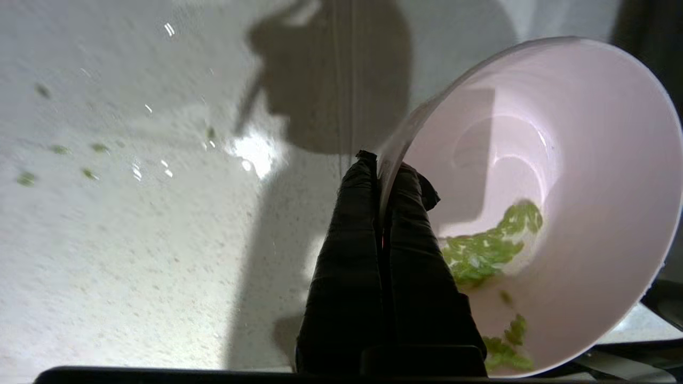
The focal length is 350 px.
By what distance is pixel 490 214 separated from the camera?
0.196 metres

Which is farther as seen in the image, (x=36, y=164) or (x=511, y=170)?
(x=36, y=164)

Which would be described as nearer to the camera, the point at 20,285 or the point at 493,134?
the point at 493,134

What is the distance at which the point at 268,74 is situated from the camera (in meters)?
0.246

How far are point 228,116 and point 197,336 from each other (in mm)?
193

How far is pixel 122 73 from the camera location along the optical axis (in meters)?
0.225

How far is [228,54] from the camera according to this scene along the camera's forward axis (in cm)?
23.6

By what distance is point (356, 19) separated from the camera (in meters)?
0.245

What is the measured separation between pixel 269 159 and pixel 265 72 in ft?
0.206

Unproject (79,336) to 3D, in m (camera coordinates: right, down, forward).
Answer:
(-0.211, 0.112, 0.274)

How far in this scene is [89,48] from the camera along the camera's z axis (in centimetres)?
21.6

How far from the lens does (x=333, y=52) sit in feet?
0.819

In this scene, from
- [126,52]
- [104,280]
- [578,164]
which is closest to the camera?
[578,164]

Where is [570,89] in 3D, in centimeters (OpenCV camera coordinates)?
(10.1, -4.8, 15.4)

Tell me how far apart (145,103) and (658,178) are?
292 mm

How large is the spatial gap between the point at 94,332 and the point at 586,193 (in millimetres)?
359

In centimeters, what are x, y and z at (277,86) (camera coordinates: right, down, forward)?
(-4.8, -7.9, 25.0)

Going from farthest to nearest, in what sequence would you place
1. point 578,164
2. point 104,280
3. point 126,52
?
point 104,280 → point 126,52 → point 578,164

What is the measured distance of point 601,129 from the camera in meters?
0.162

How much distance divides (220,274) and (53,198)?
0.419 feet

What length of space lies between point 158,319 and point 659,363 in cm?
49.7

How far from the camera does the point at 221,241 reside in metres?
0.278
